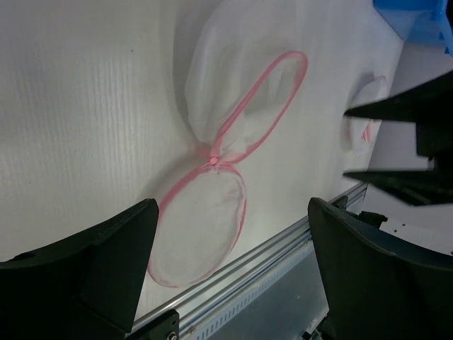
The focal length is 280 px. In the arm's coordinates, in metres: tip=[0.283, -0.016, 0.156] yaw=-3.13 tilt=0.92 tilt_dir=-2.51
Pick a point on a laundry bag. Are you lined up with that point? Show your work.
Laundry bag: pixel (248, 70)
Going straight down, the gripper lands at: (113, 150)
Offset right in the image ≈ 0.179 m
Offset up in the image ≈ 0.059 m
Image right, in the arm's axes = (cos(yaw), sin(yaw)) = (cos(-3.13), sin(-3.13)) = (-1.000, -0.012)
Image up, in the arm's axes = (-sin(yaw), cos(yaw)) = (0.012, -1.000)
Move = offset right * image right + offset up * image up = 0.179 * (-1.000, -0.012) + 0.059 * (0.012, -1.000) = (-0.178, -0.061) m
Goal = tip + move = (0.283, -0.016) + (-0.178, -0.061) = (0.105, -0.077) m
Distance to move = sqrt((-0.178)^2 + (-0.061)^2) = 0.188 m
Lined up (within 0.02 m)? 0.188 >= 0.02, so no
